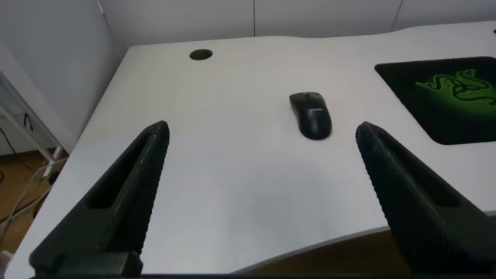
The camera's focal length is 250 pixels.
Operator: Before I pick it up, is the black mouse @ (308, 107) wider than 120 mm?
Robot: no
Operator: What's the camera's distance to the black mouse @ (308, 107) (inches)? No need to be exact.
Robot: about 17 in
